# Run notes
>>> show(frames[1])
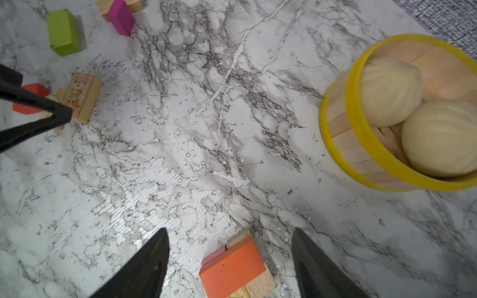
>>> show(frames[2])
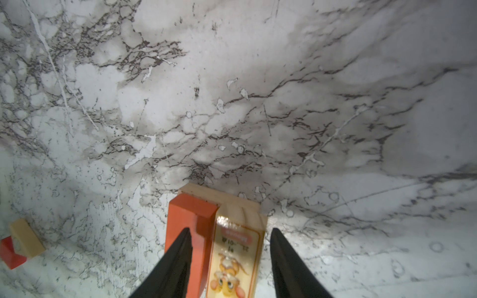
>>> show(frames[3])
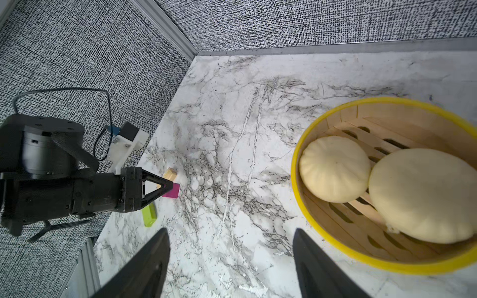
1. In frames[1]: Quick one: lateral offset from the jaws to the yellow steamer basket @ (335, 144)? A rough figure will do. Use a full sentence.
The off-center distance of the yellow steamer basket @ (335, 144) from the gripper centerline is 0.13 metres right.
